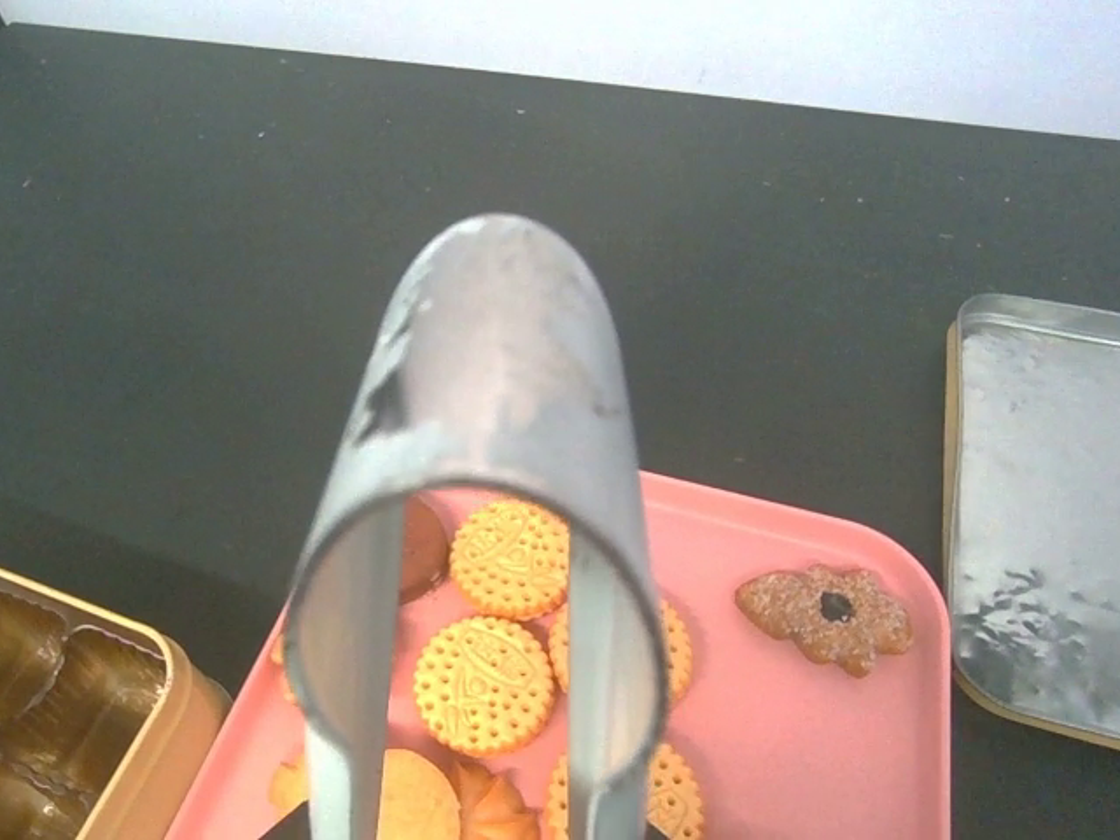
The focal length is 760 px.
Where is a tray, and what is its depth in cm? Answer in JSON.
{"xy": [811, 744], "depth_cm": 24.1}
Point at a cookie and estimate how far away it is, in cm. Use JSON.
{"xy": [821, 608], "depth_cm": 25.9}
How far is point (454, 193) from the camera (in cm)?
43.9
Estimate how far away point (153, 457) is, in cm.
34.4
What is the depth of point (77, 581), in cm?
30.8
